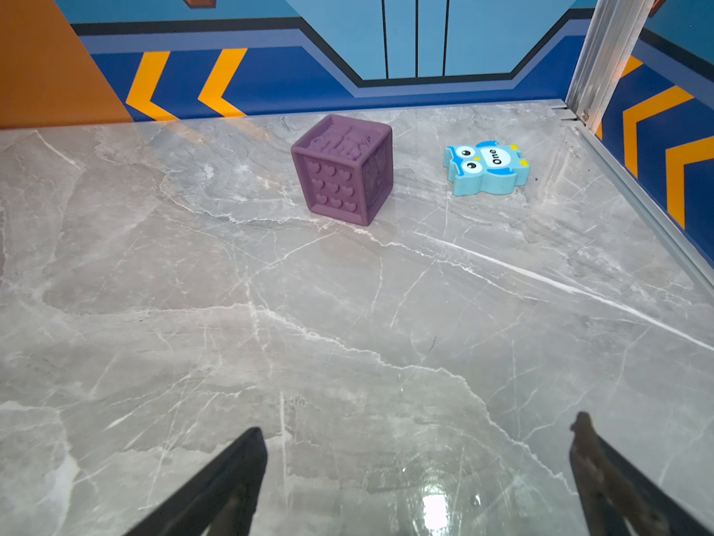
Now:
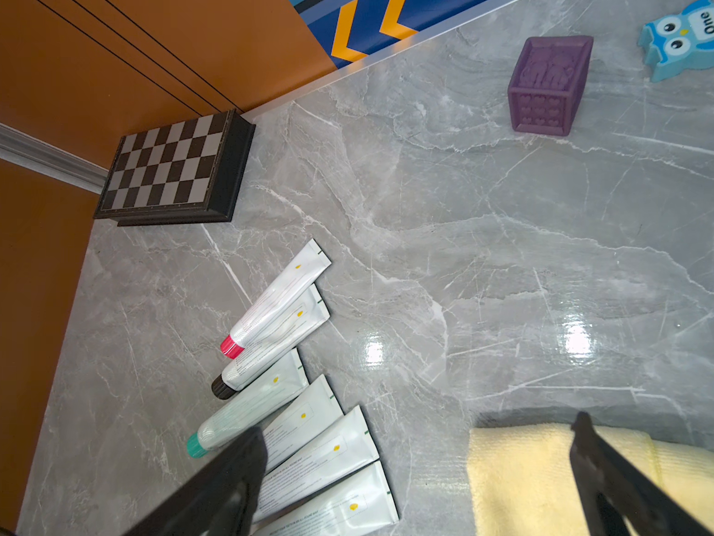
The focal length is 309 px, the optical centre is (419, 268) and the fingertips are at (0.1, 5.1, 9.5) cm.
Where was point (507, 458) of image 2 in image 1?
out of view
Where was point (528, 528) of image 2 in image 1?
out of view
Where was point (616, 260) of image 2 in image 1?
[401, 385]
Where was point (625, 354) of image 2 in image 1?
out of view
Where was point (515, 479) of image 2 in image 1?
out of view
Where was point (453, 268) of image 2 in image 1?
[145, 386]
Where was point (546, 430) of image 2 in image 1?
out of view
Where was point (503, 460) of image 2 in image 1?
out of view
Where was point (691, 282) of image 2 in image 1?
[491, 424]
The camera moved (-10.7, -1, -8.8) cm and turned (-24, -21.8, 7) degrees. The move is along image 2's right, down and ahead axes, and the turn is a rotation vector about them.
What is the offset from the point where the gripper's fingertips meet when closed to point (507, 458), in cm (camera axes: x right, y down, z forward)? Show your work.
In image 1: out of view, so can't triangulate
Depth by eye ≈ 23.5 cm
Right of the camera ≈ 6.7 cm
Down from the camera ≈ 13.4 cm
Offset = (right, down, depth) - fingertips = (6.7, 13.4, 23.5) - (0.1, 5.1, 9.5) = (6.6, 8.3, 14.0) cm
Between the fingers? no
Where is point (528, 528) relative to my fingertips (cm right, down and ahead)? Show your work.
In image 1: out of view, so can't triangulate
Depth by eye ≈ 22.7 cm
Right of the camera ≈ 8.1 cm
Down from the camera ≈ 17.8 cm
Offset = (right, down, depth) - fingertips = (8.1, 17.8, 22.7) - (0.1, 5.1, 9.5) = (8.0, 12.7, 13.2) cm
Between the fingers? no
